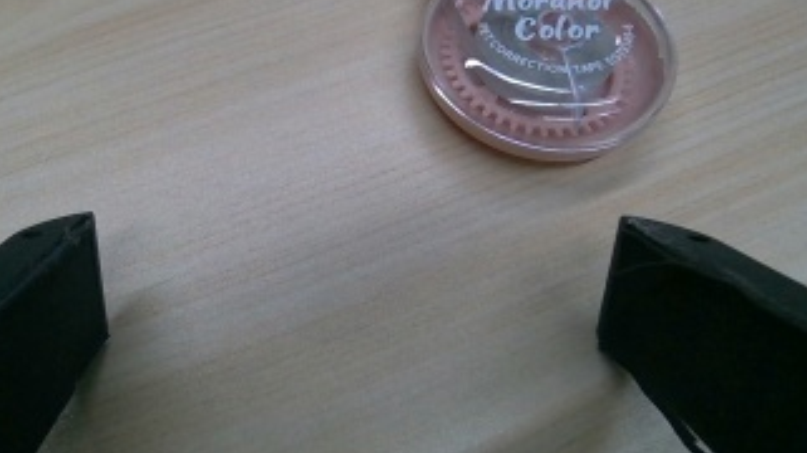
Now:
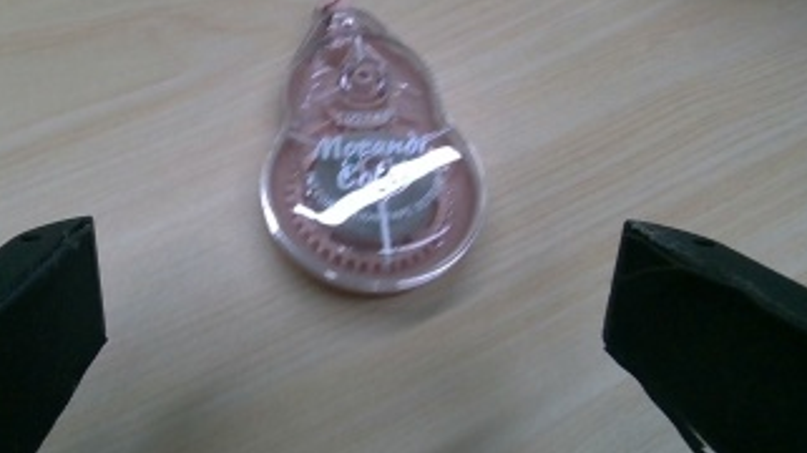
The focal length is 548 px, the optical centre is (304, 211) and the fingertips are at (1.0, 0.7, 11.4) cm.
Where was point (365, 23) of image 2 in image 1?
out of view
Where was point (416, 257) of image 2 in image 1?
[592, 127]
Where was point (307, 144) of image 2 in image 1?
[462, 11]
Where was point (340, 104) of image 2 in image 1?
out of view
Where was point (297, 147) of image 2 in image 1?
[451, 13]
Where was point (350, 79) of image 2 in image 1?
out of view
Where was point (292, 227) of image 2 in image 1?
[453, 90]
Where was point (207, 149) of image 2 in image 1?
[346, 17]
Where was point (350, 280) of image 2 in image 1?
[521, 146]
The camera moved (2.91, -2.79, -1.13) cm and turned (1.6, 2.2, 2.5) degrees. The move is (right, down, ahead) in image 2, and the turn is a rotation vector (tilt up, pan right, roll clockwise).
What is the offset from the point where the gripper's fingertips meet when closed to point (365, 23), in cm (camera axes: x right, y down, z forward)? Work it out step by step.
Same point in image 1: out of view, so can't triangulate
Estimated depth ≈ 16.0 cm
Right of the camera = (x - centre x) * depth / focal length = (365 - 304) * 16.0 / 548 = 1.8 cm
Down from the camera = (y - centre y) * depth / focal length = (23 - 211) * 16.0 / 548 = -5.5 cm
From the fingertips = (right, down, depth) - fingertips = (1.8, -5.5, 16.0) - (1.0, 0.7, 11.4) = (0.8, -6.2, 4.6) cm
Between the fingers? no
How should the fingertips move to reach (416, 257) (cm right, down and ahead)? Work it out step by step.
Same point in image 1: (592, 127)
Lens distortion: small
With the camera's turn undone = (592, 127) rotated by (-1.6, -2.2, -2.5) degrees = (561, 132)
Shift in x = 561 - 416 = 145 px
Pixels from centre = 561 - 304 = 257 px
Depth = (focal length * move right - pixels from centre * move ahead) / shift = (548 * 2.91 - 257 * (-1.13)) / 145 = (1594.68 - (-290.41)) / 145 = 1885.09 / 145 = 13.0 cm
Right of the camera = (x - centre x) * depth / focal length = (416 - 304) * 13.0 / 548 = 2.7 cm
Down from the camera = (y - centre y) * depth / focal length = (257 - 211) * 13.0 / 548 = 1.1 cm
From the fingertips = (right, down, depth) - fingertips = (2.7, 1.1, 13.0) - (1.0, 0.7, 11.4) = (1.7, 0.4, 1.6) cm
Between the fingers? maybe
